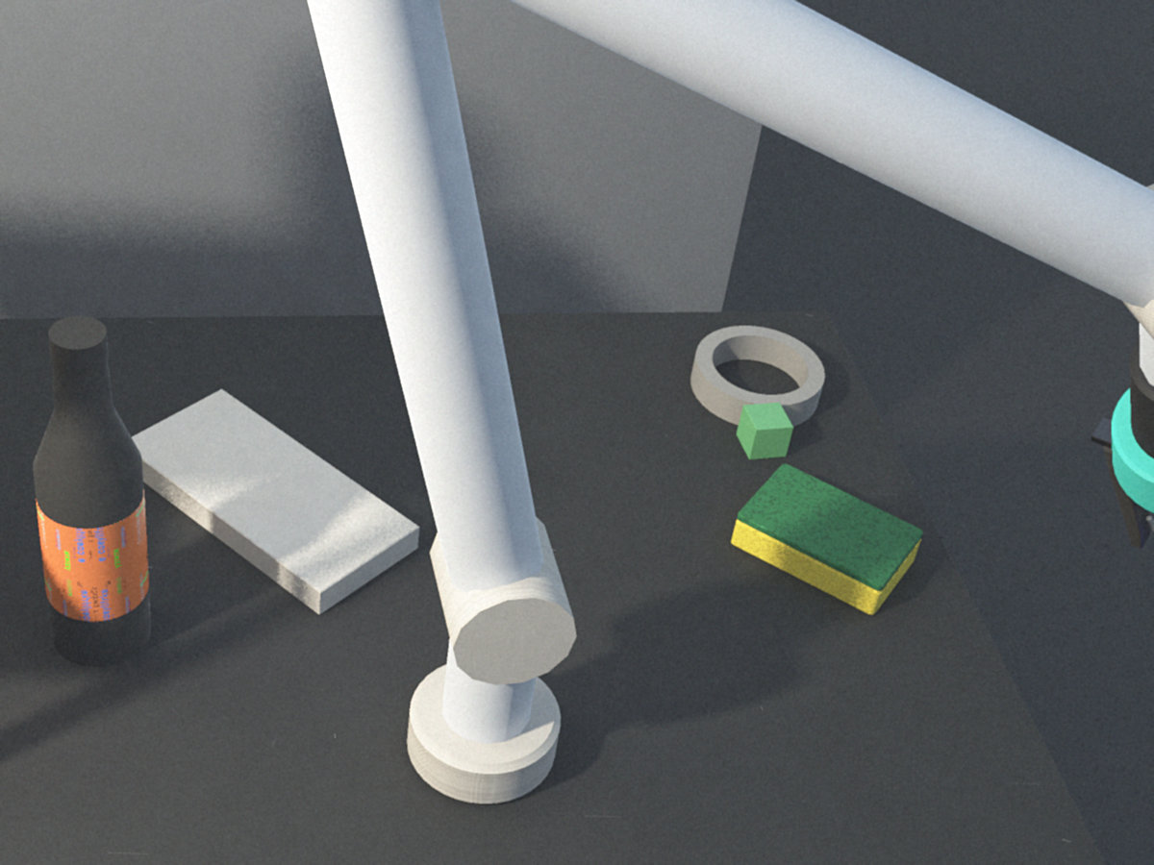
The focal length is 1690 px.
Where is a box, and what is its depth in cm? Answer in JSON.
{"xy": [273, 500], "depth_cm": 112.7}
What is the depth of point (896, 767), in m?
1.042
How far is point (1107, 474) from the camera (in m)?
2.287
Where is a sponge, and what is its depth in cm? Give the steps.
Location: (827, 537)
Edges: (750, 499), (902, 575)
Size in pixels = √((902 − 750)² + (575 − 499)²) = 170 px
True size ≈ 11.6 cm
Depth = focal length × true size / size in pixels = 1690 × 11.6 / 170 = 115.3 cm
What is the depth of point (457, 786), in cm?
97.0
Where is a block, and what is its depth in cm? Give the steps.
Location: (765, 431)
Edges: (736, 432), (791, 428)
Size in pixels = √((791 − 736)² + (432 − 428)²) = 55 px
True size ≈ 4.3 cm
Depth = focal length × true size / size in pixels = 1690 × 4.3 / 55 = 132.1 cm
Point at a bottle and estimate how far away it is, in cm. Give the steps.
Location: (90, 507)
Edges: (36, 495), (142, 487)
Size in pixels = √((142 − 36)² + (495 − 487)²) = 106 px
True size ≈ 5.8 cm
Depth = focal length × true size / size in pixels = 1690 × 5.8 / 106 = 92.5 cm
